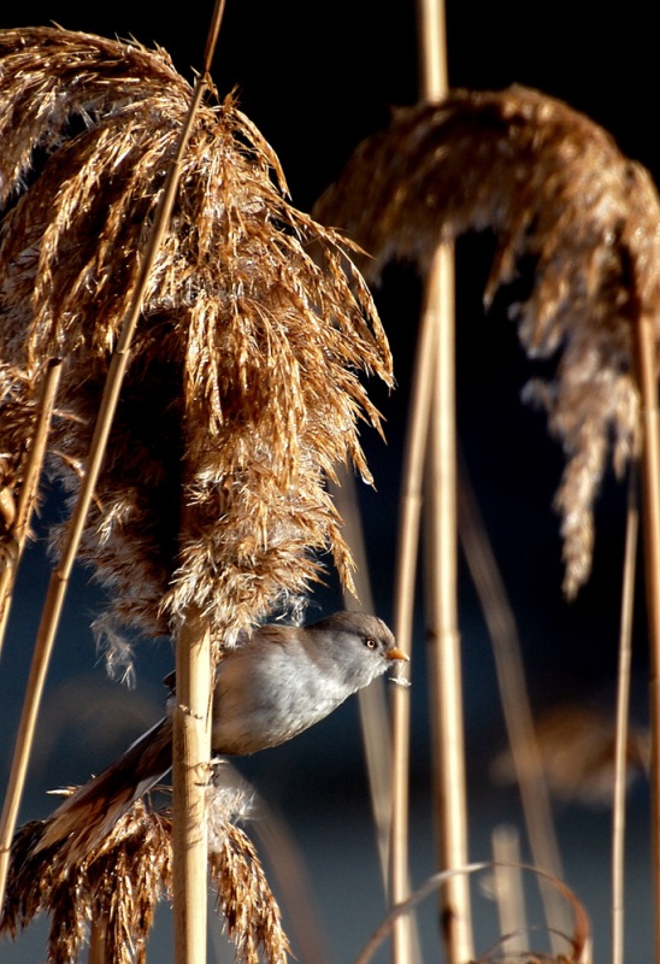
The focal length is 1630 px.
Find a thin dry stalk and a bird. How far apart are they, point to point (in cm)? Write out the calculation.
Thin dry stalk: at (405, 611), depth: about 54.9 cm
Bird: at (240, 712), depth: about 60.1 cm
Gap across the image: about 7.2 cm
Depth gap = 60.1 - 54.9 = 5.2 cm
Distance = sqrt(gap across the image^2 + depth gap^2) = sqrt(7.2^2 + 5.2^2) = 8.9 cm
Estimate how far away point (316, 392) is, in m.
0.490
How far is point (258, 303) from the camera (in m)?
0.482
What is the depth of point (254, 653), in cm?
60.1
